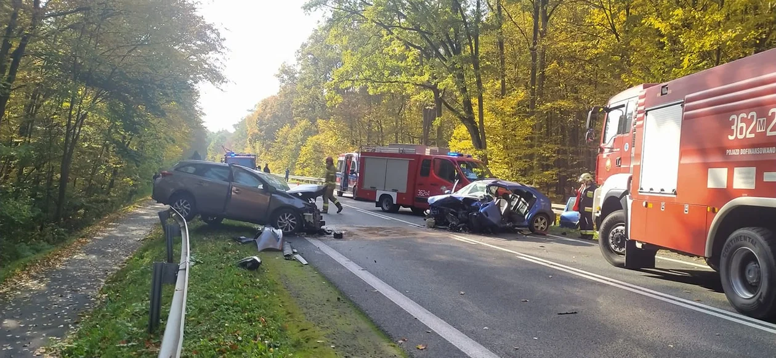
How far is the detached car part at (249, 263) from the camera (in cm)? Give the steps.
Edge pixels: (237, 263), (261, 263)
True span ≈ 36.7 cm
Span in the image = 261 − 237 = 24 px
Focal length ≈ 560 px
Depth = focal length × true span / span in the image = 560 × 36.7 / 24 = 856.3 cm
